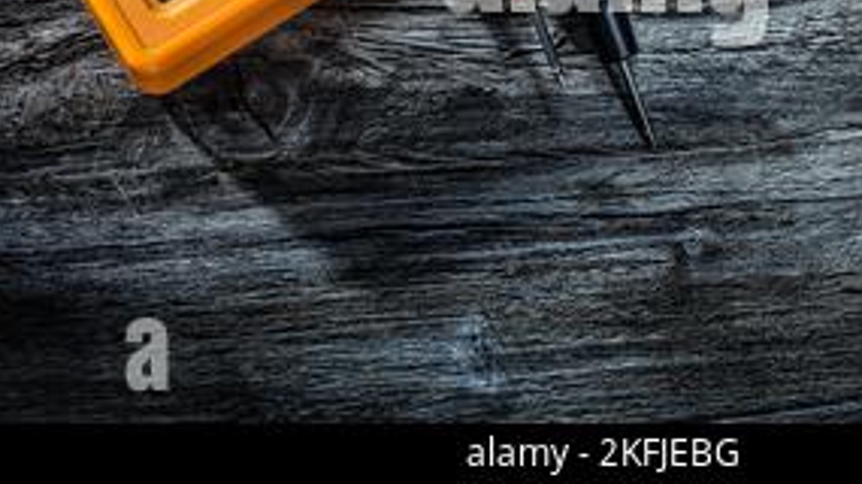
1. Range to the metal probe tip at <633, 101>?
Around 50.5 centimeters.
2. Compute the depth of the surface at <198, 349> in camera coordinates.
About 51.1 centimeters.
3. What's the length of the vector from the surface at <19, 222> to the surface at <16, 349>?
approx 2.4 centimeters
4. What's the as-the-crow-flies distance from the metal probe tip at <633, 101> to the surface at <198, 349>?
They're about 9.5 centimeters apart.
